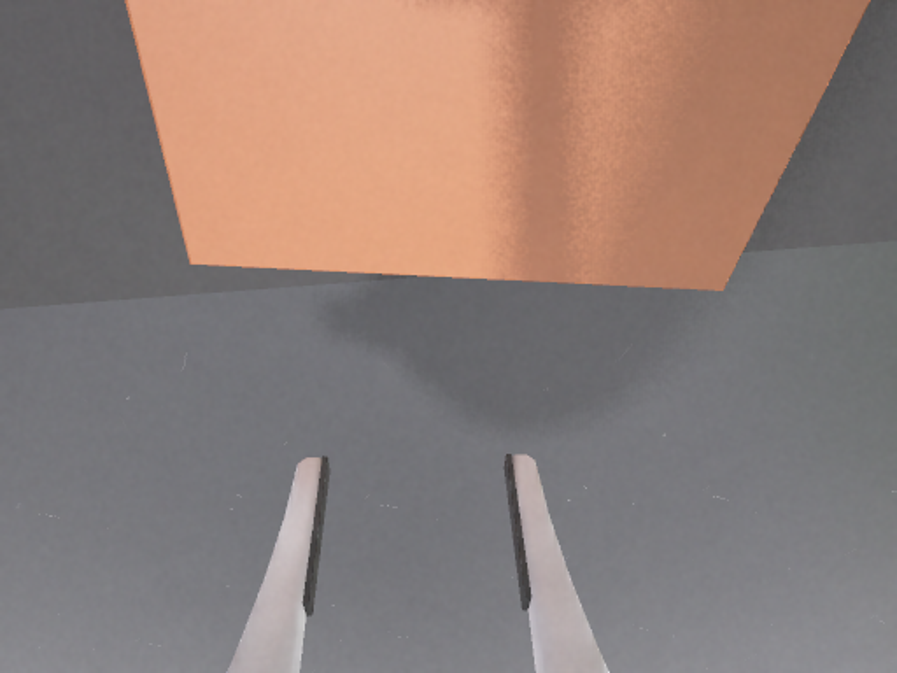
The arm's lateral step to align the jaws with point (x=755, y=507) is 167 mm right.
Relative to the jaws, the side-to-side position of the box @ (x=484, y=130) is 16 mm right.
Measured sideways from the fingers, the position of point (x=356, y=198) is 13 mm left.
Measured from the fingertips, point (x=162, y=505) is 217 mm away.
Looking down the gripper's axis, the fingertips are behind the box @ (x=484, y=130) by 47 mm.
